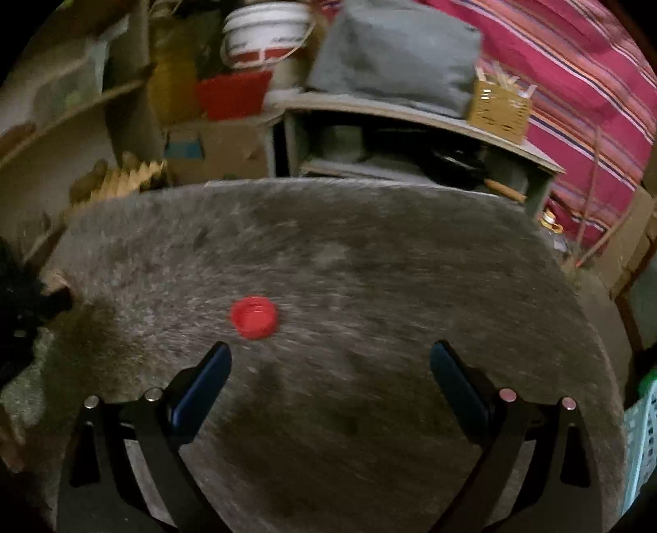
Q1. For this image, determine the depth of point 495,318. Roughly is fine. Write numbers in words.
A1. seventeen centimetres

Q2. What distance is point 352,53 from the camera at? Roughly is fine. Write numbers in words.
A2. fifty-two centimetres

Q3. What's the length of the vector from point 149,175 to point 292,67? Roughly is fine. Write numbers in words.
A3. fifty-five centimetres

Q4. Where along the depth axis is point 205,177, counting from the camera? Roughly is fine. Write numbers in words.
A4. fifty-nine centimetres

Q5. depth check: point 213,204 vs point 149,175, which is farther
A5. point 149,175

